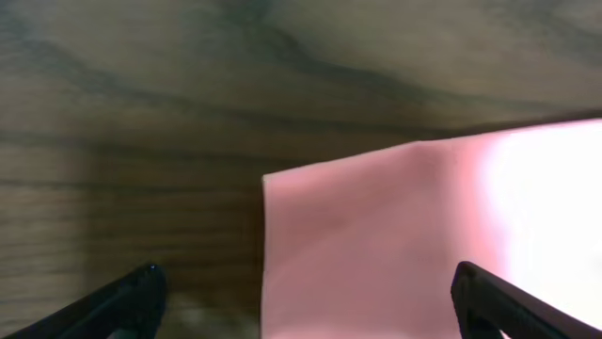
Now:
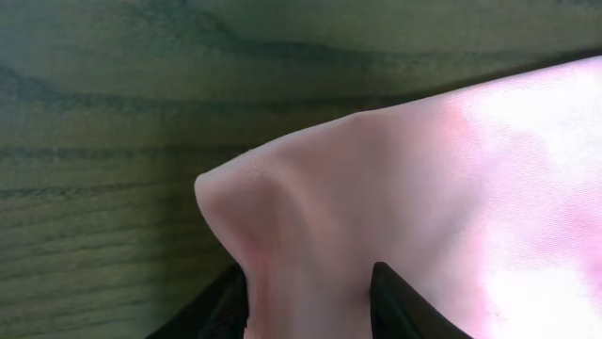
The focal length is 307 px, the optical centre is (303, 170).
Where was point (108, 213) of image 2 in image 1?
[163, 214]
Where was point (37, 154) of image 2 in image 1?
[94, 148]
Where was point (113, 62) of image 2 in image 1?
[182, 65]
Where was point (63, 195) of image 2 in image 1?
[117, 191]
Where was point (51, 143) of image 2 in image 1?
[110, 138]
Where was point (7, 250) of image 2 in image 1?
[52, 242]
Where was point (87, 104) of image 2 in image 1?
[152, 103]
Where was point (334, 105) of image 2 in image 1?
[391, 133]
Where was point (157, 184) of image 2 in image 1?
[216, 189]
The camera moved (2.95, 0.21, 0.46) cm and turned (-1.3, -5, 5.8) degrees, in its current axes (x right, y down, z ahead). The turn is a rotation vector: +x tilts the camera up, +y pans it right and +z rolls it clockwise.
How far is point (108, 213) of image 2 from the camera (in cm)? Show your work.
Match in image 1: (163, 214)
Lens distortion: small
With the camera's turn undone = (163, 214) rotated by (1.3, 5, -5.8) degrees = (199, 218)
Disparity in x = 199 - 108 = 91 px
Pixels from centre = 199 - 303 = -104 px
Depth = (focal length * move right - pixels from centre * move ahead) / disparity = (307 * 2.95 - (-104) * 0.46) / 91 = (905.65 - (-47.84)) / 91 = 953.49 / 91 = 10.5 cm
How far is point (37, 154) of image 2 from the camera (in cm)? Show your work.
Match in image 1: (94, 148)
Lens distortion: small
With the camera's turn undone = (94, 148) rotated by (1.3, 5, -5.8) degrees = (129, 161)
Disparity in x = 129 - 37 = 92 px
Pixels from centre = 129 - 303 = -174 px
Depth = (focal length * move right - pixels from centre * move ahead) / disparity = (307 * 2.95 - (-174) * 0.46) / 92 = (905.65 - (-80.04)) / 92 = 985.69 / 92 = 10.7 cm
